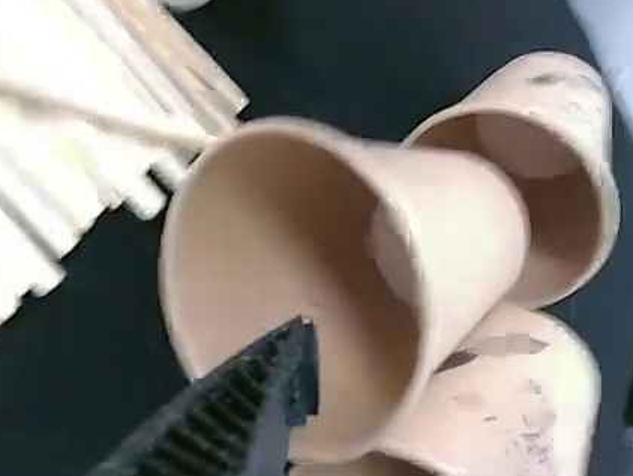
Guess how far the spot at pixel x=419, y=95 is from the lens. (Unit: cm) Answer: 27.5 centimetres
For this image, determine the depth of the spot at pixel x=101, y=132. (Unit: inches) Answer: 6.7 inches
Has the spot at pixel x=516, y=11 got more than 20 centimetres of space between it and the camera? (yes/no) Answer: yes
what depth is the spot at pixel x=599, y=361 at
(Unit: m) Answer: 0.338 metres
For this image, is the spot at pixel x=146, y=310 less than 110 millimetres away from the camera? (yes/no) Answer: no
